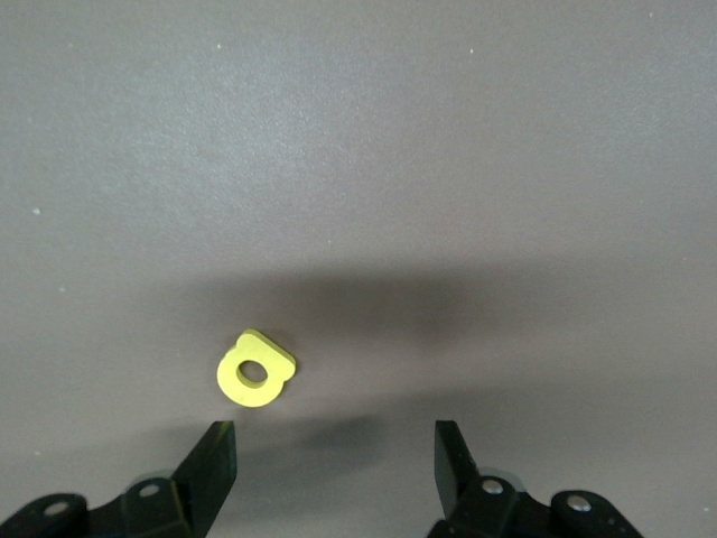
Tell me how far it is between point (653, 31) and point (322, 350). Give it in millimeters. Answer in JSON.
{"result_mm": 178}
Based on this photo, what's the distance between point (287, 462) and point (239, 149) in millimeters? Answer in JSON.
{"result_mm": 124}
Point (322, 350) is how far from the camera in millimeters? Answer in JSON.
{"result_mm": 171}
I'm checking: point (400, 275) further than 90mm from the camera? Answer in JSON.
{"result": true}
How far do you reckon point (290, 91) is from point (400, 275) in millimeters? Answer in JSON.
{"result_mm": 79}
